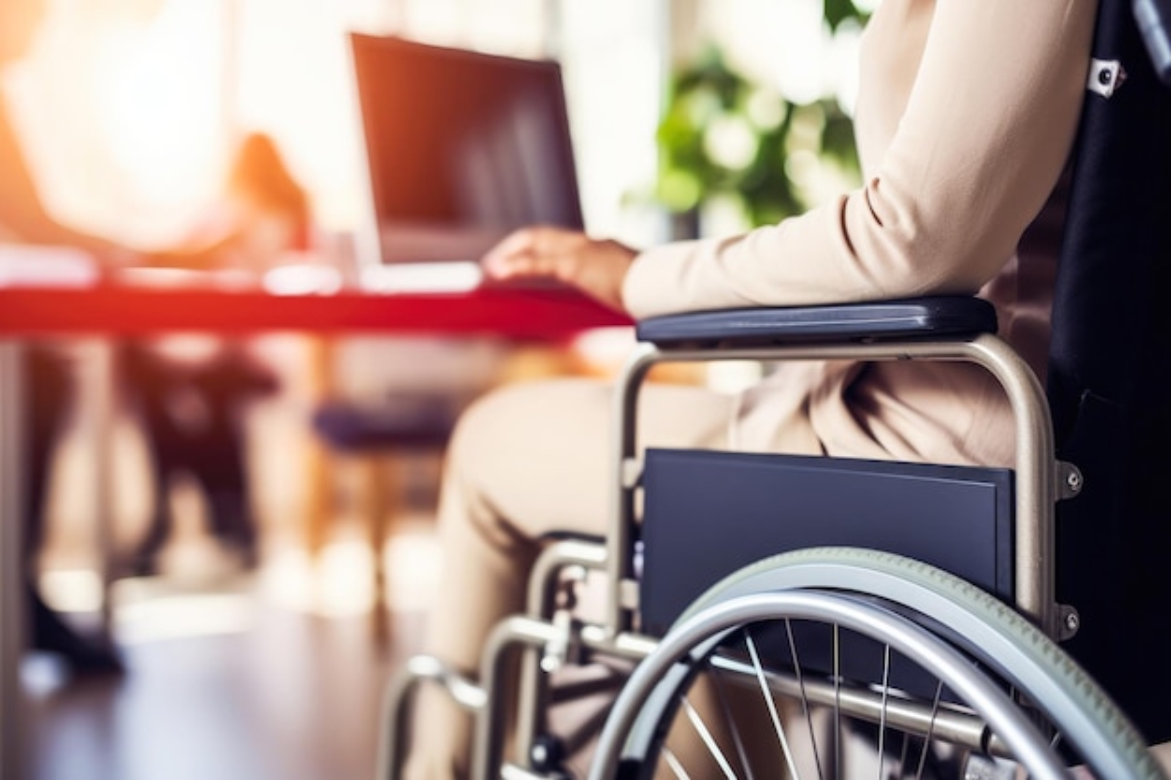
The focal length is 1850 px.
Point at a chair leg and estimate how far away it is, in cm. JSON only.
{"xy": [378, 530], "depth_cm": 403.3}
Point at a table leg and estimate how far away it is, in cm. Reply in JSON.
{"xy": [101, 455], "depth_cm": 397.6}
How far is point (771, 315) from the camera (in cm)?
202.5
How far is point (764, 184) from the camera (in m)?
4.57
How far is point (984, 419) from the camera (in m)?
2.04
